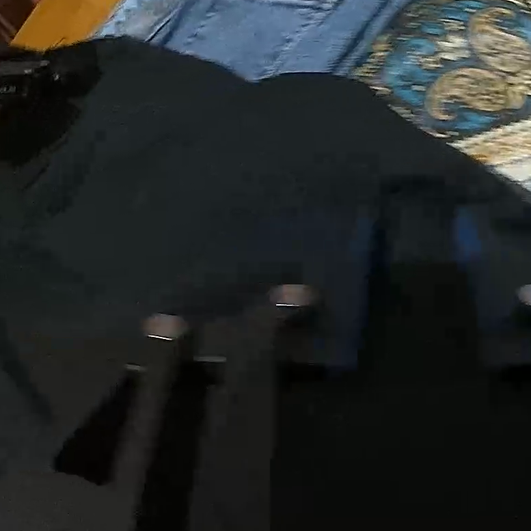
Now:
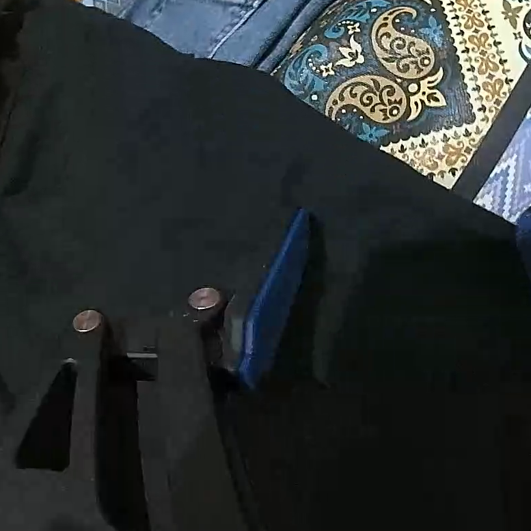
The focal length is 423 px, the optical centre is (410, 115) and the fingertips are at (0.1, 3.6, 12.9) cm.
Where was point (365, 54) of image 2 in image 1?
[465, 49]
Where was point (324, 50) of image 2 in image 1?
[425, 44]
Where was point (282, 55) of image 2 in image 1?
[364, 55]
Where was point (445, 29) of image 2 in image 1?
out of view
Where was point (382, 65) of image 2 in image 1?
[482, 59]
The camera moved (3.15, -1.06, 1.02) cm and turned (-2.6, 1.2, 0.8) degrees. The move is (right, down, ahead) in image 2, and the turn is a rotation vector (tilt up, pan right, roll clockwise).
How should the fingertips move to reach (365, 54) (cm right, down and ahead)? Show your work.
Match in image 1: (465, 49)
Lens distortion: small
Without the rotation = (465, 49) rotated by (2.6, -1.2, -0.8) degrees = (455, 29)
Shift in x = 455 − 365 = 90 px
Pixels from centre = 455 − 410 = 45 px
Depth = (focal length × move right − pixels from centre × move ahead) / shift = (423 × 3.15 − 45 × 1.02) / 90 = (1332.45 − 45.9) / 90 = 1286.55 / 90 = 14.3 cm
Right of the camera = (x − centre x) × depth / focal length = (365 − 410) × 14.3 / 423 = -1.5 cm
Down from the camera = (y − centre y) × depth / focal length = (54 − 115) × 14.3 / 423 = -2.1 cm
From the fingertips = (right, down, depth) − fingertips = (-1.5, -2.1, 14.3) − (0.1, 3.6, 12.9) = (-1.6, -5.7, 1.4) cm
Between the fingers? no
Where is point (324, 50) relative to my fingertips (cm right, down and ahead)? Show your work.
Match in image 1: (425, 44)
Lens distortion: small
Without the rotation = (425, 44) rotated by (2.6, -1.2, -0.8) degrees = (415, 24)
Shift in x = 415 − 324 = 91 px
Pixels from centre = 415 − 410 = 5 px
Depth = (focal length × move right − pixels from centre × move ahead) / shift = (423 × 3.15 − 5 × 1.02) / 91 = (1332.45 − 5.1) / 91 = 1327.35 / 91 = 14.6 cm
Right of the camera = (x − centre x) × depth / focal length = (324 − 410) × 14.6 / 423 = -3.0 cm
Down from the camera = (y − centre y) × depth / focal length = (50 − 115) × 14.6 / 423 = -2.2 cm
From the fingertips = (right, down, depth) − fingertips = (-3.0, -2.2, 14.6) − (0.1, 3.6, 12.9) = (-3.1, -5.8, 1.7) cm
Between the fingers? no
